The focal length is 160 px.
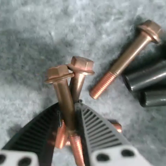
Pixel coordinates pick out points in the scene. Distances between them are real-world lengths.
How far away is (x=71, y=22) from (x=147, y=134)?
12.2 centimetres

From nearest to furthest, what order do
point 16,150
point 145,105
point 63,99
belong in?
point 16,150
point 63,99
point 145,105

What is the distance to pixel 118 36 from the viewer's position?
0.13 metres

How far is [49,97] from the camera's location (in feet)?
0.45

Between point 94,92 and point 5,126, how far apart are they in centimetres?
8.8

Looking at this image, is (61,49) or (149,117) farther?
(149,117)

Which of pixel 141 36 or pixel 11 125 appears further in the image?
pixel 11 125

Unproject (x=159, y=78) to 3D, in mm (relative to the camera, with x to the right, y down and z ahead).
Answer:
(58, -3, 122)

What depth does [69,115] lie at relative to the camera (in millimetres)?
115

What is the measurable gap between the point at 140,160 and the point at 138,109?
77 mm

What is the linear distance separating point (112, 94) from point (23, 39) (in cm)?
8.8

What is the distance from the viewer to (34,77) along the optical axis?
131mm

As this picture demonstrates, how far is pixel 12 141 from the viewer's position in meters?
0.08

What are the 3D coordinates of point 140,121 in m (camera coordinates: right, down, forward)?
(0.053, 0.036, 0.148)

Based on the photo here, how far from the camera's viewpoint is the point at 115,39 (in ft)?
0.41

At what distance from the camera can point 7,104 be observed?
136 millimetres

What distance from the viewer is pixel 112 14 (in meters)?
0.12

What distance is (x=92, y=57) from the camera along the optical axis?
12.9 cm

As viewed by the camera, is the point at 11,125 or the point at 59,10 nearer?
the point at 59,10

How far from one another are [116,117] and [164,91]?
0.05 metres

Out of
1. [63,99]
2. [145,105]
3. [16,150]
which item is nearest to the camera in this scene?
[16,150]

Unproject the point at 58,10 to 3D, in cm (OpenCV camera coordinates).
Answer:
(-1.8, -5.5, 11.7)
